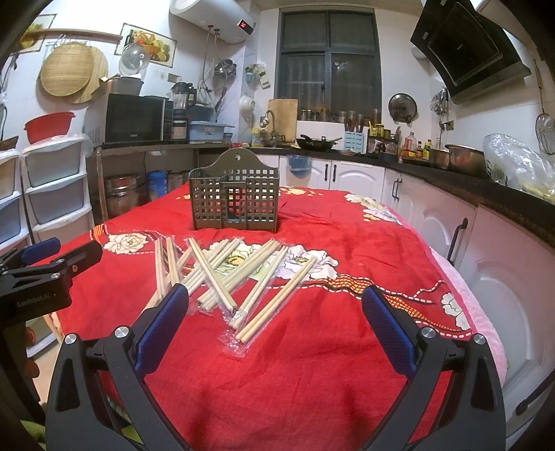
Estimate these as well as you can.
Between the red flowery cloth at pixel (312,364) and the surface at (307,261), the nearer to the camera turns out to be the red flowery cloth at pixel (312,364).
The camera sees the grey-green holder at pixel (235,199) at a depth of 405 mm.
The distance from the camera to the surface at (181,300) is 96 mm.
